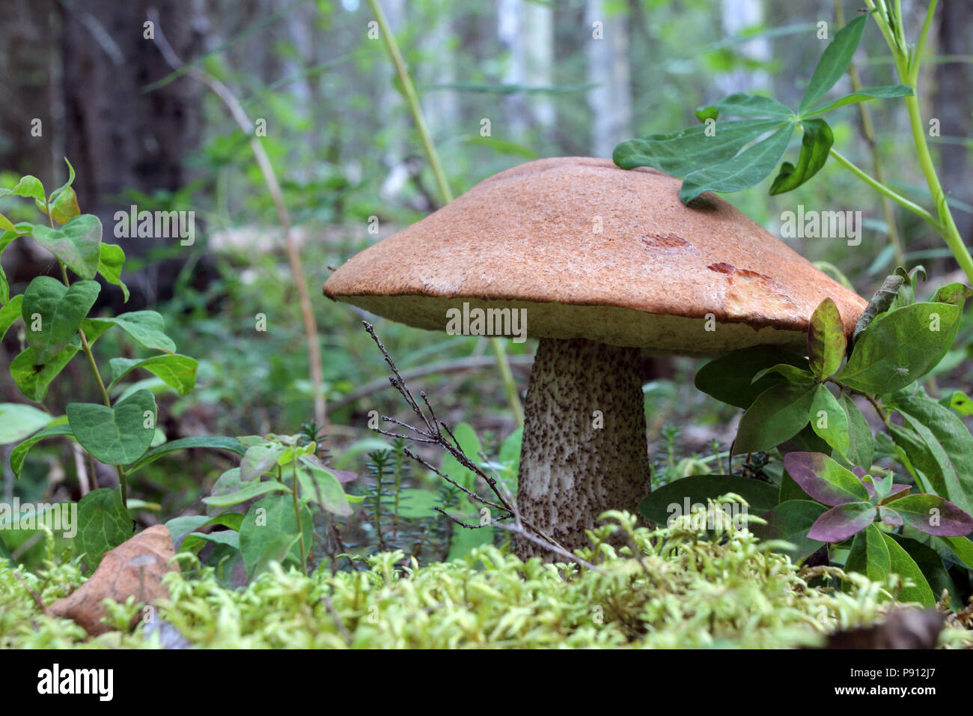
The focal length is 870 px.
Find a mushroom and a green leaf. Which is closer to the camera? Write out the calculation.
Mushroom: at (593, 308), depth ≈ 21.9 cm
Green leaf: at (691, 145), depth ≈ 25.6 cm
Comparison: 21.9 < 25.6
Closer to the camera: mushroom
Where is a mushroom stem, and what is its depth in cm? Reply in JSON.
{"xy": [580, 440], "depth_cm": 26.6}
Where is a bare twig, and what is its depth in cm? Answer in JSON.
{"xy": [278, 207], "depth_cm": 44.2}
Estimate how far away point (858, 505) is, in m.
0.202
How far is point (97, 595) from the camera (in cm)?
18.7
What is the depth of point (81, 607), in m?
0.185
